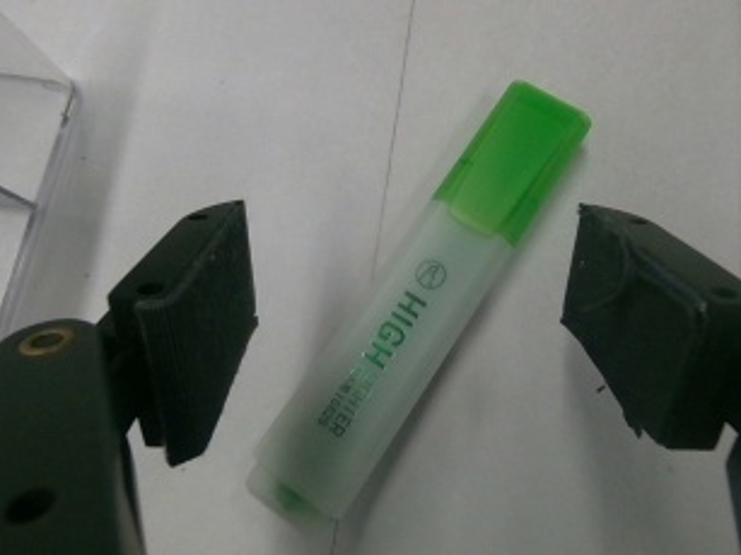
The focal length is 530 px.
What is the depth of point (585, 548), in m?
0.122
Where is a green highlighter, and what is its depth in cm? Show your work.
Pixel: (421, 295)
Endpoints: (283, 507), (550, 97)
Apparent size = sqrt((550 - 283)^2 + (507 - 97)^2) = 489 px
True size ≈ 11.9 cm
Distance = focal length * true size / apparent size = 530 * 11.9 / 489 = 12.9 cm
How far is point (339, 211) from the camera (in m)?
0.147
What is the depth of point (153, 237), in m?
0.151
